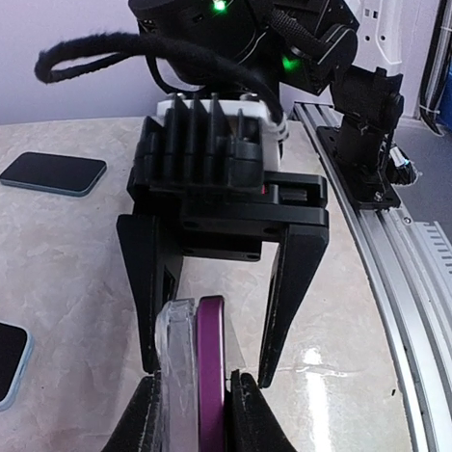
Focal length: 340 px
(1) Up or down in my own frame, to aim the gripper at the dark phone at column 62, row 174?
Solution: Move down.
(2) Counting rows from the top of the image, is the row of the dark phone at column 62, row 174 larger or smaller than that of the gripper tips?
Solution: The row number is smaller for the dark phone at column 62, row 174.
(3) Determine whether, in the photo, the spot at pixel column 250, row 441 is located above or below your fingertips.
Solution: In the photo, the spot at pixel column 250, row 441 is below the fingertips.
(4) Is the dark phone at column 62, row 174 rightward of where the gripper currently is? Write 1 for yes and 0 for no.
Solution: 0
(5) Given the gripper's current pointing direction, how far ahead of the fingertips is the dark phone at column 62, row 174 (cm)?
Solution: Roughly 34.0 cm ahead of the tips.
